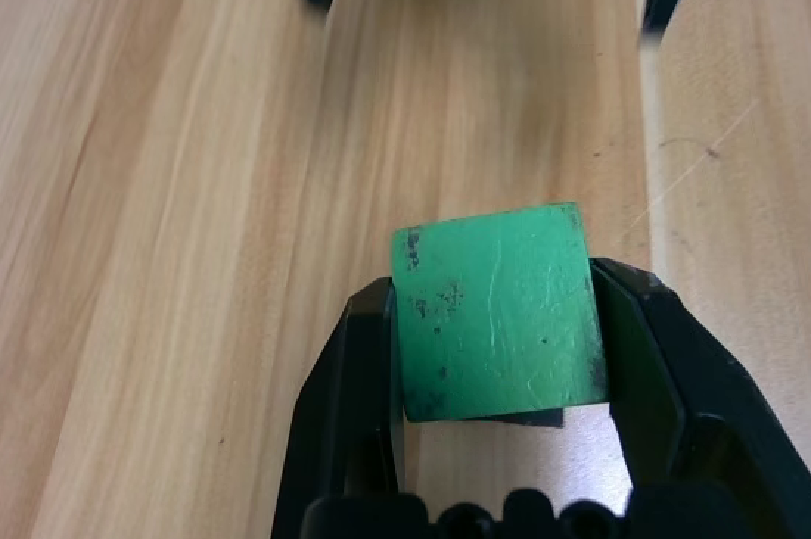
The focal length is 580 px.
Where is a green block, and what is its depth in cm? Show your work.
Location: (496, 301)
Edges: (480, 216), (508, 413)
Apparent size = sqrt((508 - 480)^2 + (413 - 216)^2) = 199 px
Physical size: about 4.0 cm
Depth = focal length * physical size / apparent size = 580 * 4.0 / 199 = 11.7 cm
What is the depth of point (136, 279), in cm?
23.4
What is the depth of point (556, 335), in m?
0.114
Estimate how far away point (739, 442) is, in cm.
7.4
